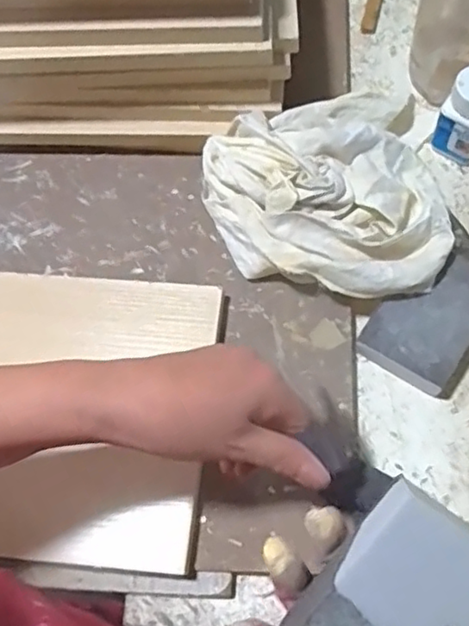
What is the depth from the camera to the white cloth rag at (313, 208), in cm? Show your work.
Opposite edges: (202, 199), (444, 199)
Physical size across the line of sight ≈ 18.3 cm
Size in the image = 444 - 202 = 242 px
Focal length ≈ 630 px
Depth = focal length × physical size / size in the image = 630 × 18.3 / 242 = 47.6 cm
